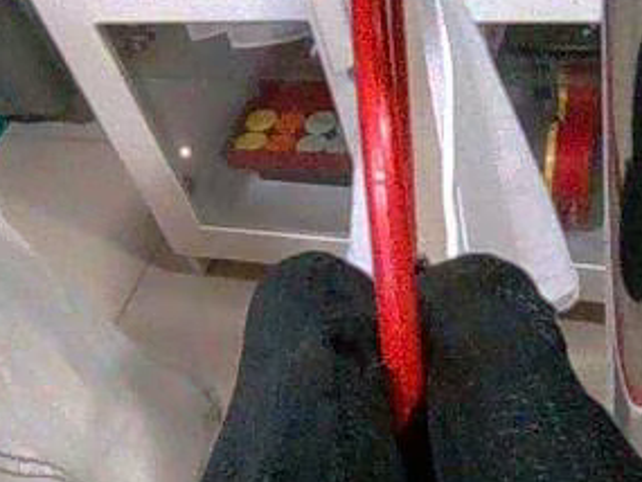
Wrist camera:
(1) Is the spot at pixel (287, 183) set back farther from the camera than the spot at pixel (429, 384)?
Solution: Yes.
(2) Where along the depth axis is the spot at pixel (498, 320), counting from the camera, in mm?
Solution: 78 mm.
(3) The spot at pixel (156, 264): less than 2000 mm from camera?
Solution: Yes.
